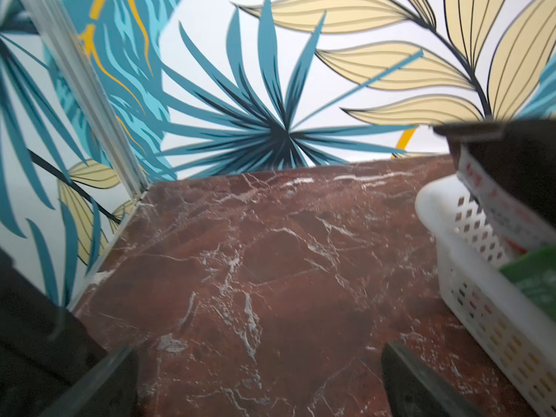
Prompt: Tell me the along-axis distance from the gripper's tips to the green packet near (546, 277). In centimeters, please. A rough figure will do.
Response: around 4 centimeters

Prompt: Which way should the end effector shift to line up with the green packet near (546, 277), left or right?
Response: right

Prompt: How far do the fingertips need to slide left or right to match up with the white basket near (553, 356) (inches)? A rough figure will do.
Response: right: 5 inches

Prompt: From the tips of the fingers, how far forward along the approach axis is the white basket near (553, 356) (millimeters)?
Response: around 14 millimeters

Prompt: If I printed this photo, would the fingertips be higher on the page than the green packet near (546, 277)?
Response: no

